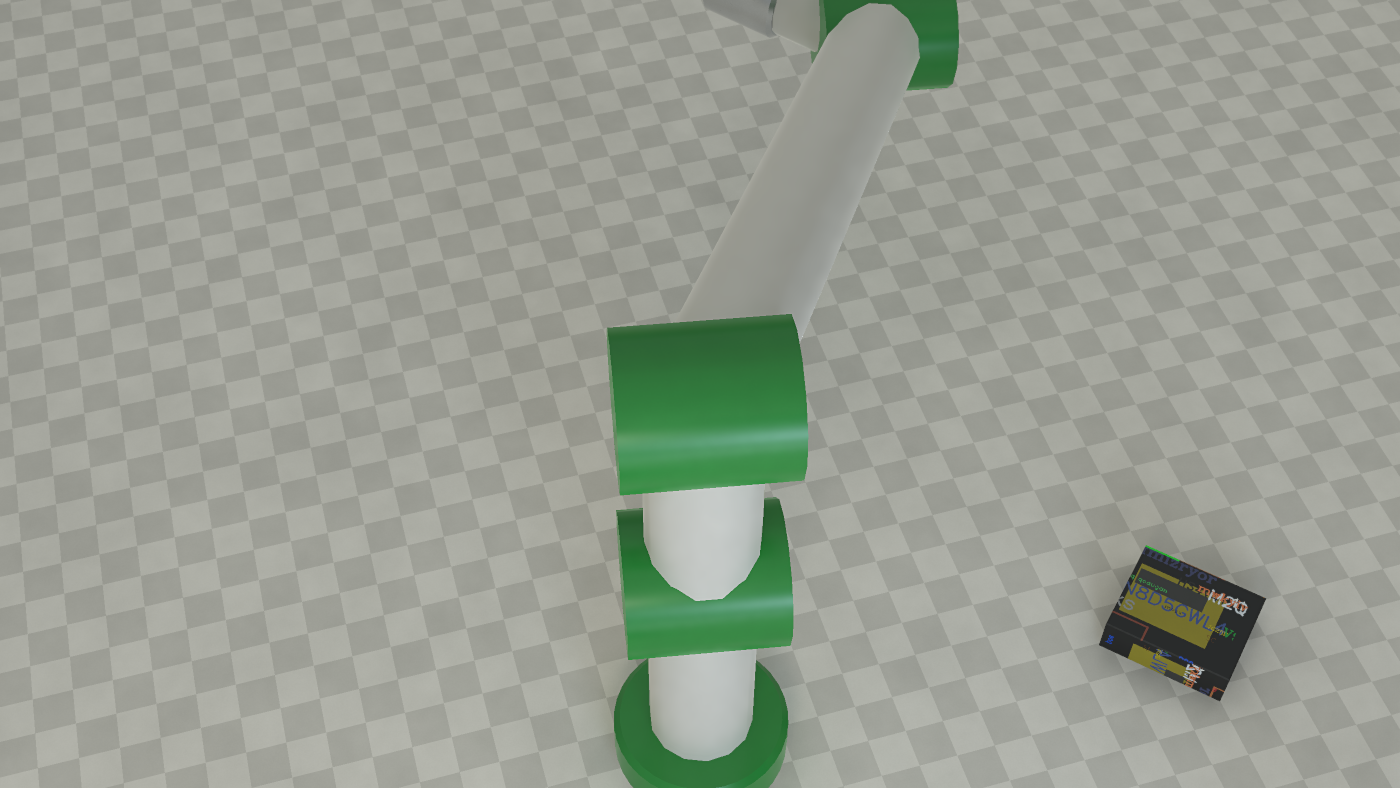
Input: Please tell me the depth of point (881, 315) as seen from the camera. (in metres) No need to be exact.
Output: 1.4 meters
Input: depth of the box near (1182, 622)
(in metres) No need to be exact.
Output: 1.2 meters
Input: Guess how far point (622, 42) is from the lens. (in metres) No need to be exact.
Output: 1.6 meters
